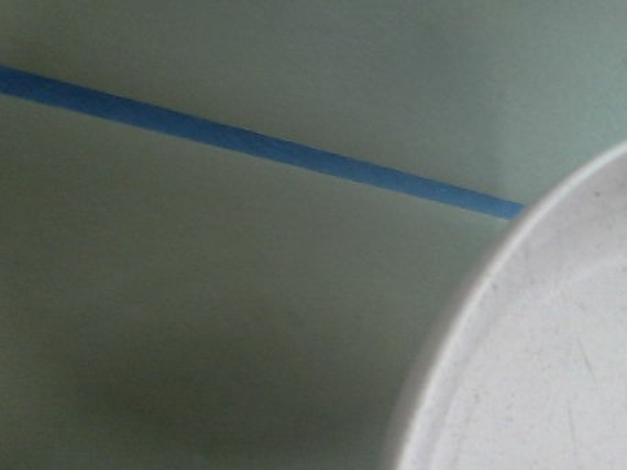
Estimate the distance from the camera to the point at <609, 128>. 36.4 cm
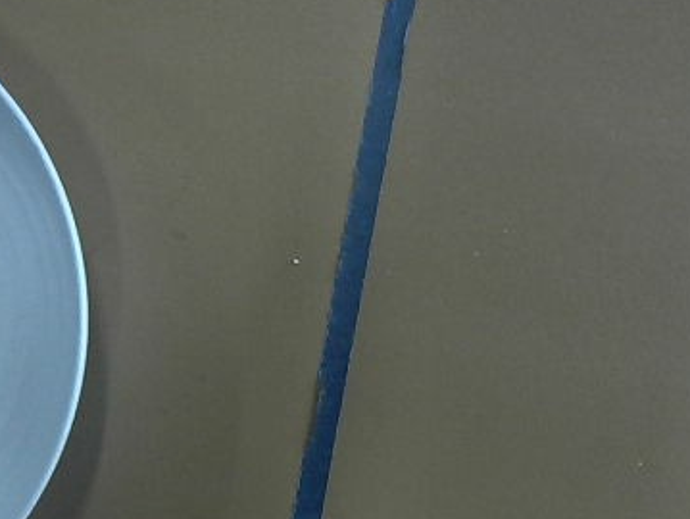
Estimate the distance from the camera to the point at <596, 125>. 31.1 cm
